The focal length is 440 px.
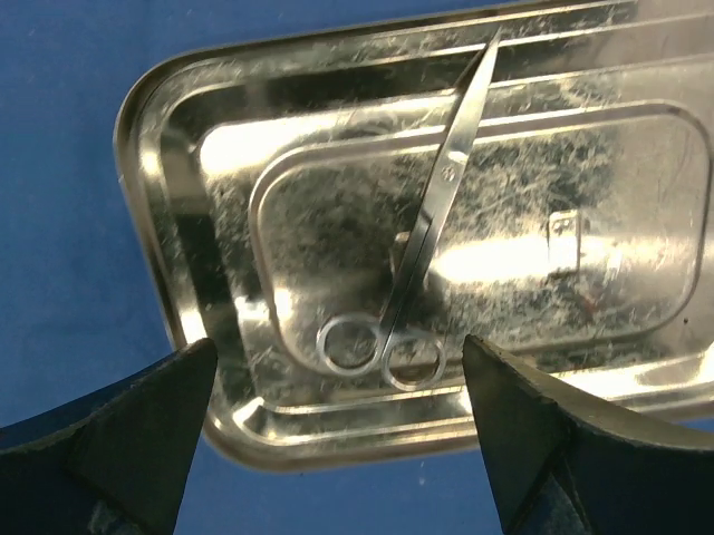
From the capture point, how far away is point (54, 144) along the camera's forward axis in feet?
0.483

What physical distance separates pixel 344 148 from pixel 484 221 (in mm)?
57

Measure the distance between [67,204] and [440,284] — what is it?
13.9cm

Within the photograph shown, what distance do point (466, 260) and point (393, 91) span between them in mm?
66

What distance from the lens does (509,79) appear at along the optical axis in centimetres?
14.4

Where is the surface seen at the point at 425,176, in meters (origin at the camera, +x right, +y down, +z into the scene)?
(0.022, -0.033, 0.154)

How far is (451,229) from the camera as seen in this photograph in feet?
0.525

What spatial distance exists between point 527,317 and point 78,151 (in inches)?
6.91

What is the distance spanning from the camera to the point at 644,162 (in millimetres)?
153

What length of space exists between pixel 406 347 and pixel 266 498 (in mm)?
102

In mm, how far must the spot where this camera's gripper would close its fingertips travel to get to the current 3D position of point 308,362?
35

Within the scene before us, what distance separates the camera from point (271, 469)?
189 mm

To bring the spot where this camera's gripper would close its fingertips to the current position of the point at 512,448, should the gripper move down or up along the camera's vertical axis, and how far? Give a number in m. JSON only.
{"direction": "down", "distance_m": 0.018}

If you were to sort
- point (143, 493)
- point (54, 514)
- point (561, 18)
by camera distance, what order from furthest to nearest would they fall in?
1. point (561, 18)
2. point (143, 493)
3. point (54, 514)

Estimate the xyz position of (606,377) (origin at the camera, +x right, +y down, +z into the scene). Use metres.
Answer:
(0.102, 0.045, 0.181)

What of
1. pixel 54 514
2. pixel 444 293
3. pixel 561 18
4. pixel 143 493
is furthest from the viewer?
pixel 444 293

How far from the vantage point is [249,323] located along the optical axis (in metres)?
0.171

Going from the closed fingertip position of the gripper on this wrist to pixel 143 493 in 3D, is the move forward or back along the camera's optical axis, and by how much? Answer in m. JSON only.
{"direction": "back", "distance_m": 0.053}

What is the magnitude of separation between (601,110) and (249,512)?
0.736 ft

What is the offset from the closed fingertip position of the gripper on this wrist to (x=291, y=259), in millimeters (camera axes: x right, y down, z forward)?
(-19, -29, 14)

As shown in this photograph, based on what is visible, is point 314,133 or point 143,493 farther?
point 314,133

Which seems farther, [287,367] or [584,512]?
[287,367]

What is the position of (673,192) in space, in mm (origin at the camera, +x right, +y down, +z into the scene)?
(112, -29, 156)

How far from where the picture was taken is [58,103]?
5.63 inches

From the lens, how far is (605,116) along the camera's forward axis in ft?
0.487

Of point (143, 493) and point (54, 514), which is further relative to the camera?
point (143, 493)

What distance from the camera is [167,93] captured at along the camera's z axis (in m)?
0.141
